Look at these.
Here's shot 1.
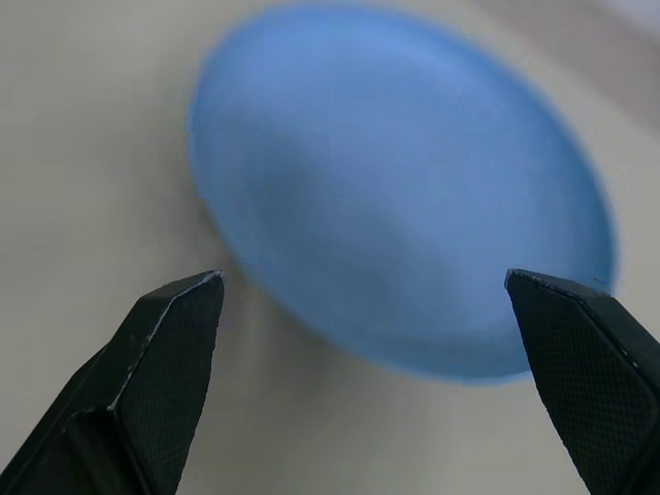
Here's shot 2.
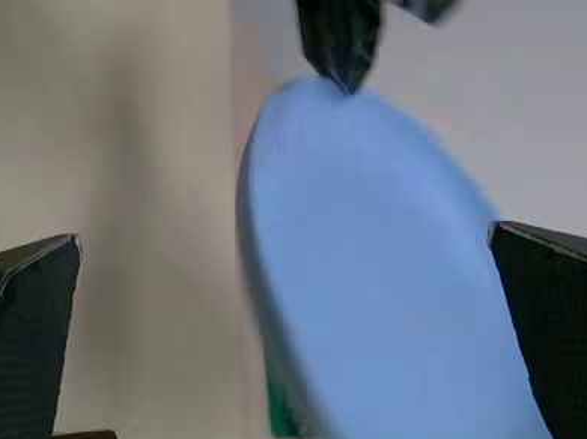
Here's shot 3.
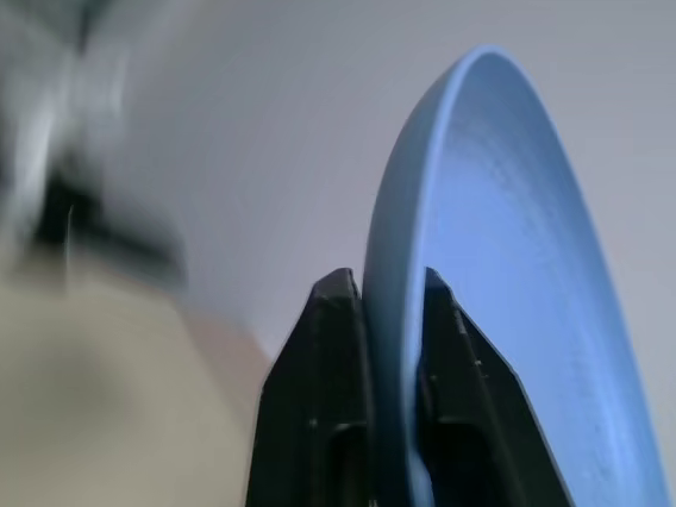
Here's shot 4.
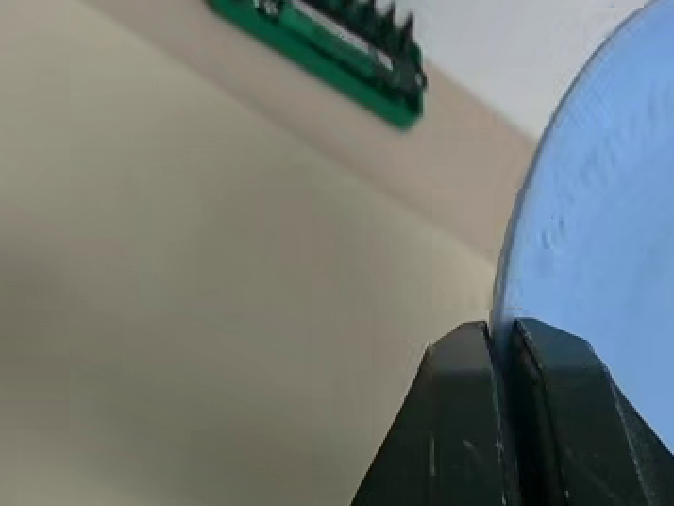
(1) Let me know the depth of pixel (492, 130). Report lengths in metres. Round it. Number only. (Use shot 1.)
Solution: 0.21
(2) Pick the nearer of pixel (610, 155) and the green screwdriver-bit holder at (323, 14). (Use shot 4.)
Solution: pixel (610, 155)
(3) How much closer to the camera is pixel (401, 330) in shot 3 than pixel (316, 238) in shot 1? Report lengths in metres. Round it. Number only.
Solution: 0.08
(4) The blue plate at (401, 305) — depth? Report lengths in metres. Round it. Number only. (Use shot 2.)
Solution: 0.27
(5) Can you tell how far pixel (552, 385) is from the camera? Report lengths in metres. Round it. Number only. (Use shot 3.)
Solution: 0.19
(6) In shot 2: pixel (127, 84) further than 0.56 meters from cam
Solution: No
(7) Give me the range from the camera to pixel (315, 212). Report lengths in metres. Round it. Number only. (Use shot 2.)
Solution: 0.25
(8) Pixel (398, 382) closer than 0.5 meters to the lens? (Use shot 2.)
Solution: Yes
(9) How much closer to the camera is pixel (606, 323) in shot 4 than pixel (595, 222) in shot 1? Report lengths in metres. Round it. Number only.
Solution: 0.07
